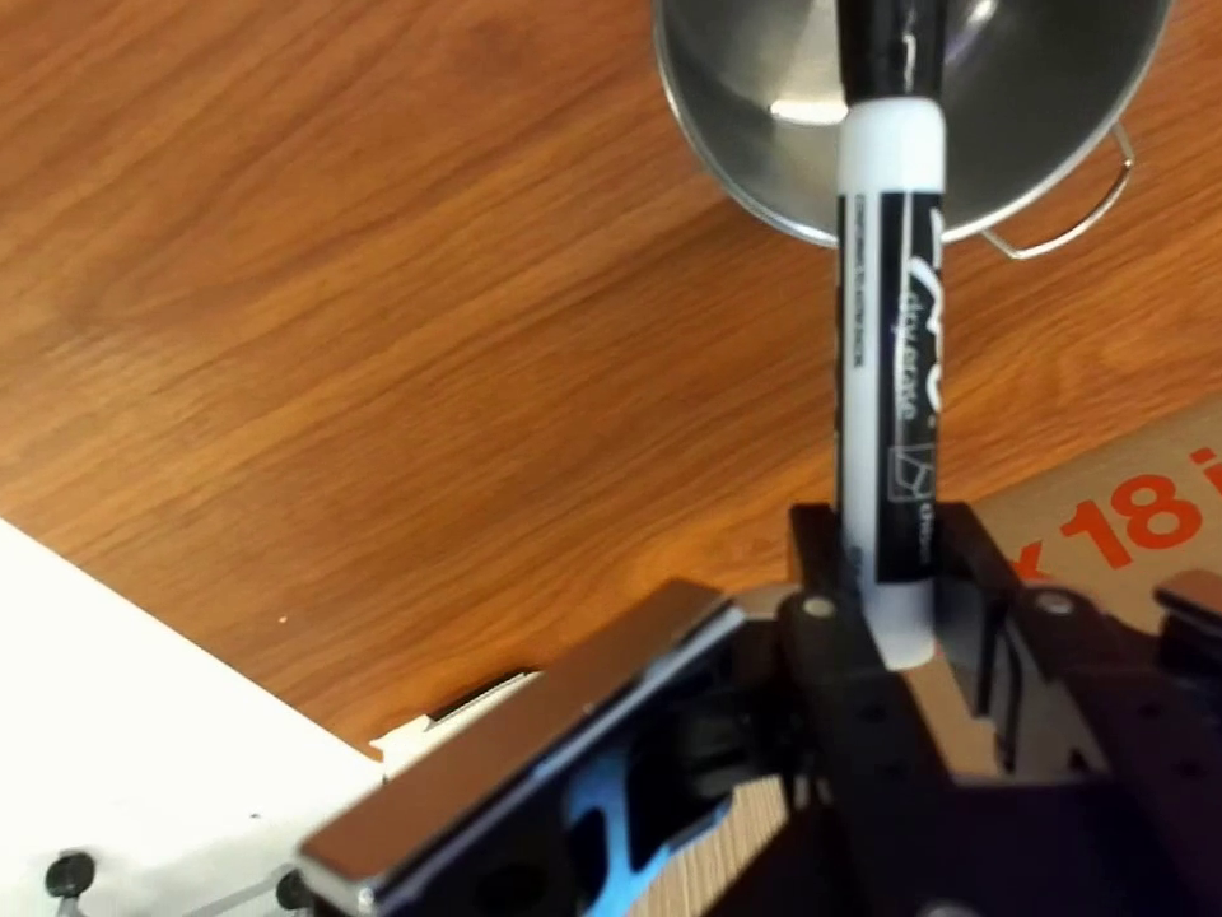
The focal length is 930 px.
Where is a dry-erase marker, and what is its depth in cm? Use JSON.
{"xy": [891, 382], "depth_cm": 15.1}
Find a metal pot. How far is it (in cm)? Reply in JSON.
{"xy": [752, 133], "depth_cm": 21.9}
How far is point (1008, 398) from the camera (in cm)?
31.0
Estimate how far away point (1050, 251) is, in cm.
27.5
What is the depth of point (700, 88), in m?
0.21
